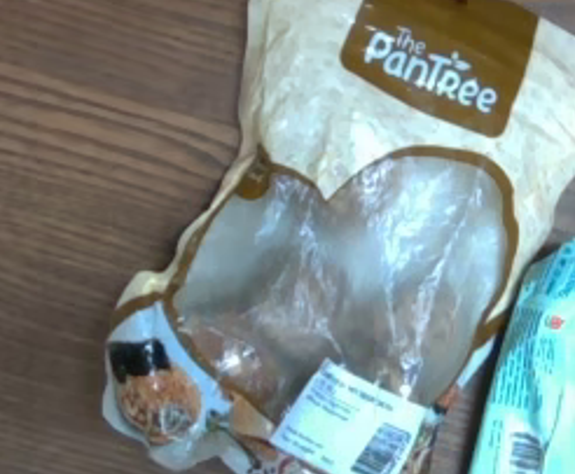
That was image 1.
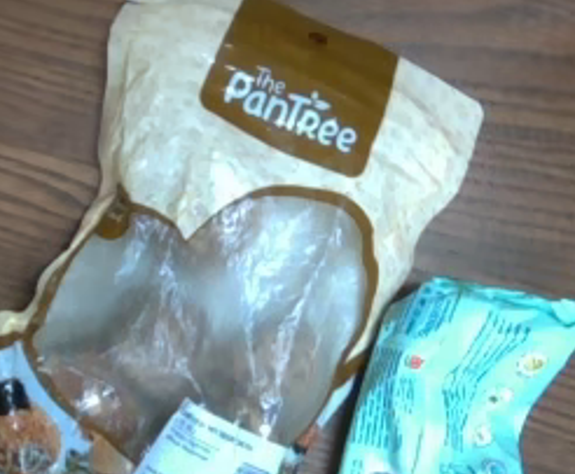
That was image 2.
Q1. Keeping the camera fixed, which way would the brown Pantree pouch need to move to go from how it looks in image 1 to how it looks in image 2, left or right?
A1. left

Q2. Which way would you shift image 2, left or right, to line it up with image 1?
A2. right

